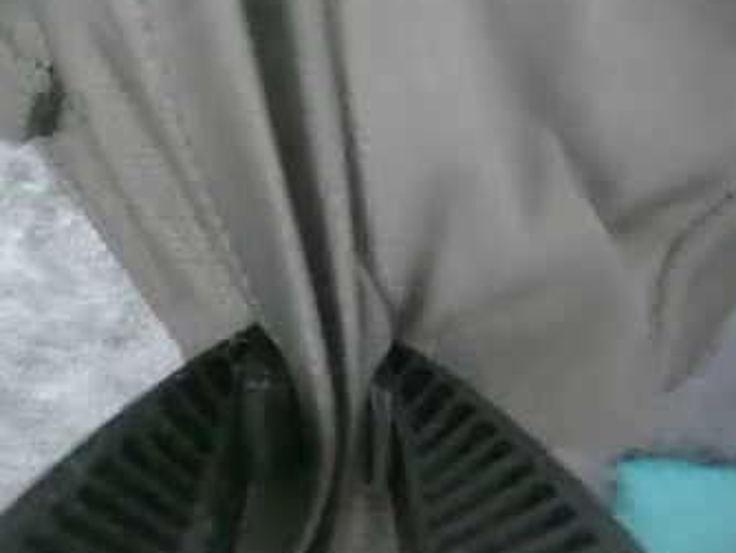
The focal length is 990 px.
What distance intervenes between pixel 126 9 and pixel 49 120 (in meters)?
0.04

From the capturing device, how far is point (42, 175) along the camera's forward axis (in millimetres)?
177

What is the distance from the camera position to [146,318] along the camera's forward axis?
0.617 feet

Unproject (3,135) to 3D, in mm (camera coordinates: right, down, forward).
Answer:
(-62, -24, 169)

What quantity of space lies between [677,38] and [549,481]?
3.75 inches

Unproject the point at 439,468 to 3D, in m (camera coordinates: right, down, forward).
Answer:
(0.008, 0.021, 0.109)

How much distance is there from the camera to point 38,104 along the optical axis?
15.5cm

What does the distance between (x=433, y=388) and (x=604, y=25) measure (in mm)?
76

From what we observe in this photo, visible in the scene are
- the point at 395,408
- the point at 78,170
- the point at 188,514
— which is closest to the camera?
the point at 188,514

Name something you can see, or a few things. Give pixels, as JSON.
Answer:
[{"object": "olive shirt", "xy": [393, 25]}]

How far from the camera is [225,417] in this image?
112 millimetres

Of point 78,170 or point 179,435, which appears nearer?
point 179,435

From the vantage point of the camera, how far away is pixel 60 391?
0.19m

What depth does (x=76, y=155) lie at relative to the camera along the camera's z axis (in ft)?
0.54

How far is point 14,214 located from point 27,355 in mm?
27

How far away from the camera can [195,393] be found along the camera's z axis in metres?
0.12

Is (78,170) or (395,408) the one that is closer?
(395,408)

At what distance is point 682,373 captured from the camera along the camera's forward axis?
0.20m
